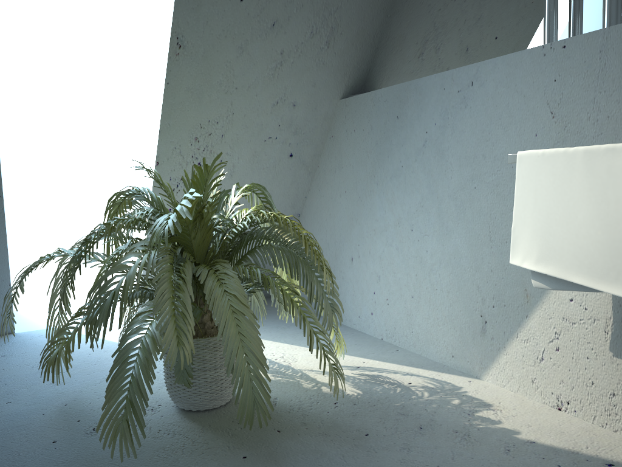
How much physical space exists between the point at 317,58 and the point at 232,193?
0.98 metres

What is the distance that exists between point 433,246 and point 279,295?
2.97 feet

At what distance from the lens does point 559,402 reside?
5.99ft

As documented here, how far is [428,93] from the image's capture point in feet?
7.47

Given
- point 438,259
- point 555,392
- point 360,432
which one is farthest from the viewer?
point 438,259

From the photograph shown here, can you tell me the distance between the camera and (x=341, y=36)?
2.62 m

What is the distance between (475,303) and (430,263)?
288 millimetres

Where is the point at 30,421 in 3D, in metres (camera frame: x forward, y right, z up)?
(1.85, -0.97, -0.65)

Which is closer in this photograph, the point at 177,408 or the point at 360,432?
the point at 360,432

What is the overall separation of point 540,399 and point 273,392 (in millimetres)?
964

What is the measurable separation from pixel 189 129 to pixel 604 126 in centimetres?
178

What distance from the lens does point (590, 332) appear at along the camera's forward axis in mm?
1708

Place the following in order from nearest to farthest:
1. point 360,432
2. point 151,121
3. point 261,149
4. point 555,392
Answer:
point 360,432
point 555,392
point 151,121
point 261,149

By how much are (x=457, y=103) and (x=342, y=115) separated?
0.85 meters

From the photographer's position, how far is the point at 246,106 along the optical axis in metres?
2.66

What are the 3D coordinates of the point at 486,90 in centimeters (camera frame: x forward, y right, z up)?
(201, 65, 53)

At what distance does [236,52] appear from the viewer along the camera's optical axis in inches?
96.4

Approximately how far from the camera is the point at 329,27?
2.56m

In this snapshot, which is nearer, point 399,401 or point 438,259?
point 399,401

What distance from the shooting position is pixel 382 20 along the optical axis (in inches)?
105

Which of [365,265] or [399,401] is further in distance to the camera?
[365,265]

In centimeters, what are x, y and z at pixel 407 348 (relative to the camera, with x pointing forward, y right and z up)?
(252, 45, -54)

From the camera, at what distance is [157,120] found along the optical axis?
257 cm
